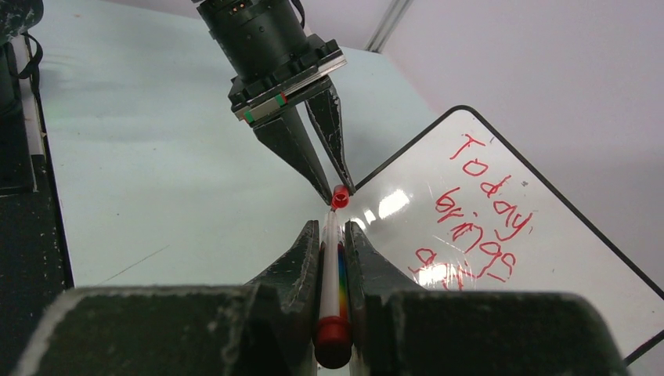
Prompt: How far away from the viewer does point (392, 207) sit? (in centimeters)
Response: 38.3 cm.

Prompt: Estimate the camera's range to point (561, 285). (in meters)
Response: 0.333 m.

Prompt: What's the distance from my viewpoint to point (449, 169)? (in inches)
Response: 14.9 in.

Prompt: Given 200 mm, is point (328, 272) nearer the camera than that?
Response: Yes.

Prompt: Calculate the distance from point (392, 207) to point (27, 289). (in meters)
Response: 0.325 m.

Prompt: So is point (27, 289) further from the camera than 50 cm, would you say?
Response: No.

